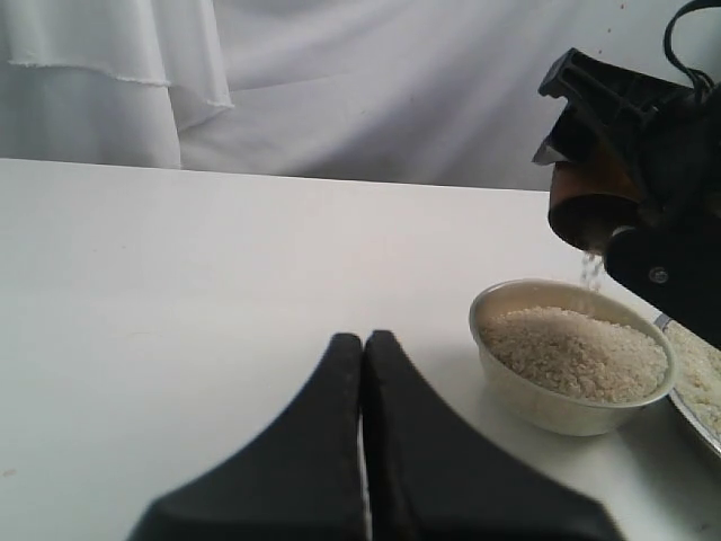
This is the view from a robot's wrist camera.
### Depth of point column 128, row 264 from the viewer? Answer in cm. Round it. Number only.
51

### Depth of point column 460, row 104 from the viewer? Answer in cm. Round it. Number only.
83

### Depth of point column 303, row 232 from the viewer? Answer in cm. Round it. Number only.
57

